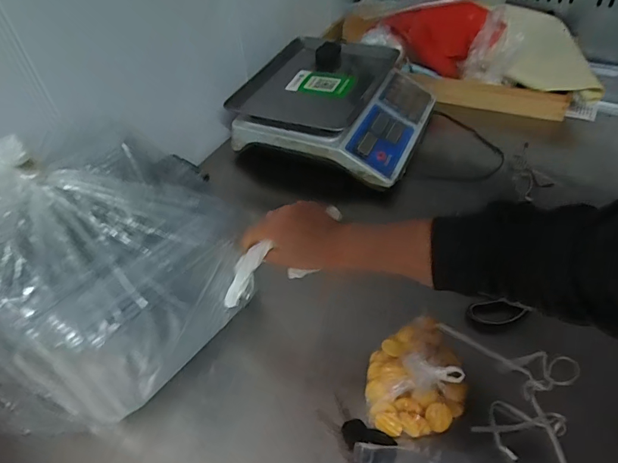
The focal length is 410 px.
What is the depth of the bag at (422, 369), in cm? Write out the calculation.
Opposite edges: (418, 316), (417, 438)
Actual size ≈ 13.7 cm
Apparent size = √((418 - 417)² + (438 - 316)²) = 122 px
Distance from the camera = focal length · actual size / apparent size = 410 · 13.7 / 122 = 46.0 cm
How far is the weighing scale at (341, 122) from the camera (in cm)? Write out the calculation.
Opposite edges: (225, 100), (415, 149)
Actual size ≈ 38.4 cm
Apparent size = √((415 - 225)² + (149 - 100)²) = 196 px
Distance from the camera = focal length · actual size / apparent size = 410 · 38.4 / 196 = 80.3 cm
